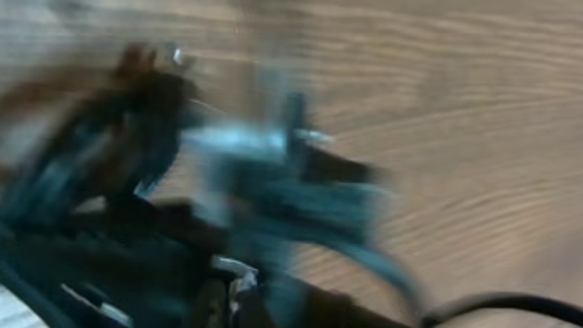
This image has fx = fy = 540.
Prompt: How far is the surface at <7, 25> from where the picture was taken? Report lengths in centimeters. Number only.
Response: 23.6

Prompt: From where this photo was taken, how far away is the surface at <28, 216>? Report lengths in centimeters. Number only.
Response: 19.3

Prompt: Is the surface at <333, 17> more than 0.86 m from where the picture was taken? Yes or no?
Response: no

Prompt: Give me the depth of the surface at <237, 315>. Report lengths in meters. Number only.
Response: 0.080

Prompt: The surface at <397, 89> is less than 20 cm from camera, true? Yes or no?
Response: no

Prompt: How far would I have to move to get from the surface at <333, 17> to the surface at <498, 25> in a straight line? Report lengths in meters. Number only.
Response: 0.183

